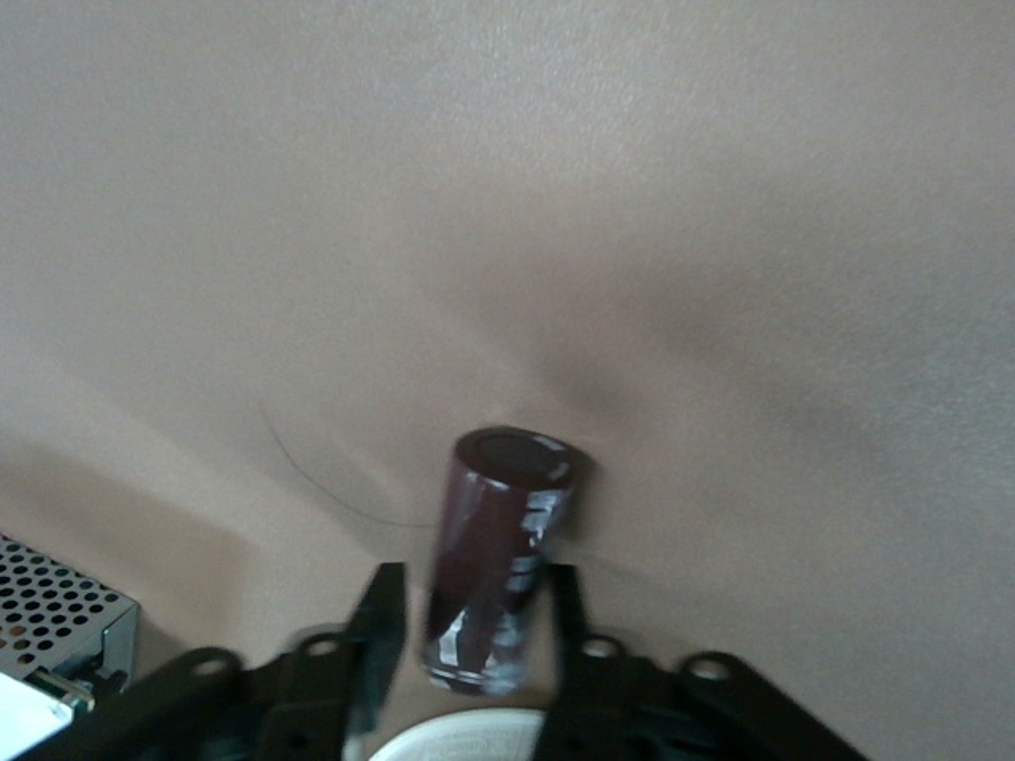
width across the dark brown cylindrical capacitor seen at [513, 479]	2.4 cm
